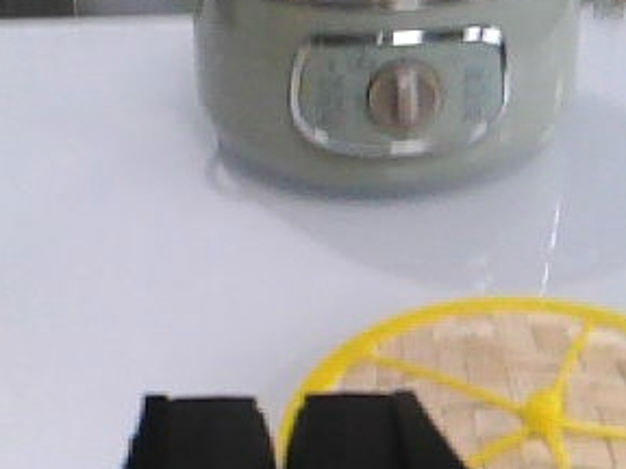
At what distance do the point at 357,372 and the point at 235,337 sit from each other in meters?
0.082

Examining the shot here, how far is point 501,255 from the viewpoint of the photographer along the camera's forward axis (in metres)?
0.601

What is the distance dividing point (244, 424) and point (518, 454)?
13.39 inches

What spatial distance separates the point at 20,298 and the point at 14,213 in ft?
0.282

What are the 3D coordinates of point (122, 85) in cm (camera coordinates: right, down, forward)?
(-14.2, -11.1, 78.7)

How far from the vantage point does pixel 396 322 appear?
0.525 m

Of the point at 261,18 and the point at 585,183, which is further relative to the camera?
the point at 585,183

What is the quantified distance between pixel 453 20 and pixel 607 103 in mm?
215

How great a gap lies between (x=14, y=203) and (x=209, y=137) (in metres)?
0.139

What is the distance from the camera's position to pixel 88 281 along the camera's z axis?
592mm

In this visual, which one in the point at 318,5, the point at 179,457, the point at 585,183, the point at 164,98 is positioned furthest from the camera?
the point at 164,98

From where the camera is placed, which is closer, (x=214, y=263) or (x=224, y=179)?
(x=214, y=263)

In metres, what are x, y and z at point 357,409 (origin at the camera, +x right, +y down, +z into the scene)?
(0.005, 0.018, 0.114)

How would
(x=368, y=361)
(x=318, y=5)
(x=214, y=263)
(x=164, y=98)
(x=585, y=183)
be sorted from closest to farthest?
(x=368, y=361) < (x=318, y=5) < (x=214, y=263) < (x=585, y=183) < (x=164, y=98)

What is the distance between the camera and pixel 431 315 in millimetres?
528

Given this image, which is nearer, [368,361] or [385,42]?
[368,361]

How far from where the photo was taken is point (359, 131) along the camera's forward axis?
1.945 feet

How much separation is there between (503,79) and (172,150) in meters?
0.229

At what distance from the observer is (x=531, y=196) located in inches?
25.53

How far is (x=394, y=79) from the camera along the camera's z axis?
573mm

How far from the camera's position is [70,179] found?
68.0 cm

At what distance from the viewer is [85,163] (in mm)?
695

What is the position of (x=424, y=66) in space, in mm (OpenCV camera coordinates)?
(60, -90, 572)
